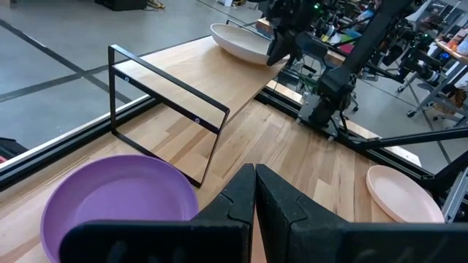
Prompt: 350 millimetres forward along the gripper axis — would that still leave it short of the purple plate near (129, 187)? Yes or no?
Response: no

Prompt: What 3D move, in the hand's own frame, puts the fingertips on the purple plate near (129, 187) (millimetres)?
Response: Go 180 millimetres left, 153 millimetres down and 226 millimetres forward.

